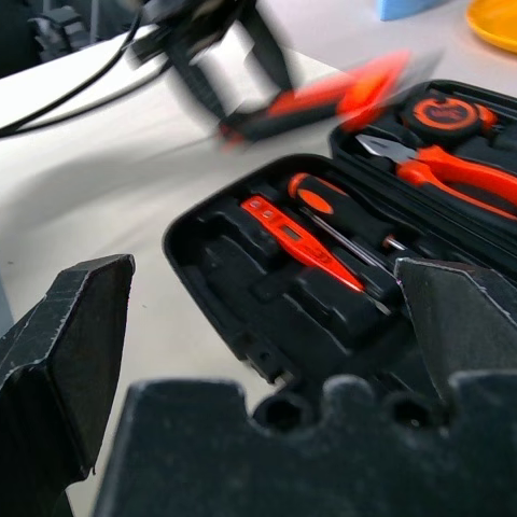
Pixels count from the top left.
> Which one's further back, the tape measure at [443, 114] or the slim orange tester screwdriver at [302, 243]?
Of the two, the tape measure at [443, 114] and the slim orange tester screwdriver at [302, 243], the farther is the tape measure.
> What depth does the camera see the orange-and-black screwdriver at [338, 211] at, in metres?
Relative to the camera, the orange-and-black screwdriver at [338, 211] sits at a depth of 0.268 m.
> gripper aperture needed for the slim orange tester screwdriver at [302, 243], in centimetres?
From the image, the width of the slim orange tester screwdriver at [302, 243] is estimated at 1.8 cm.
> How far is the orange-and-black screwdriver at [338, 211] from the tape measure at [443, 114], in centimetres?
The actual distance between the orange-and-black screwdriver at [338, 211] and the tape measure at [443, 114] is close to 12.4 cm.
